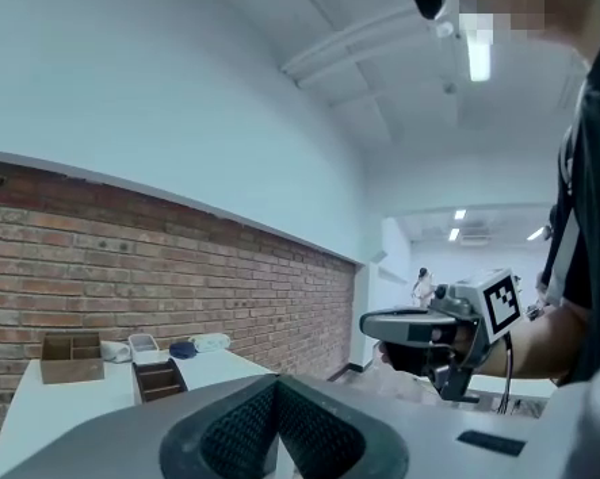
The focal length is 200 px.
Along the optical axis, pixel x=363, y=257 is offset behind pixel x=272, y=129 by 1.22 m.
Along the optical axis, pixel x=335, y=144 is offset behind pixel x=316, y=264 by 0.32 m.
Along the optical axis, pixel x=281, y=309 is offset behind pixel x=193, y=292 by 0.50 m.
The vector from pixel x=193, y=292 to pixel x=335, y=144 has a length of 1.99 m.
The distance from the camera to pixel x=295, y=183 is 1.44 m.
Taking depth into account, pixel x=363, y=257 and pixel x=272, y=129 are 1.81 m apart.
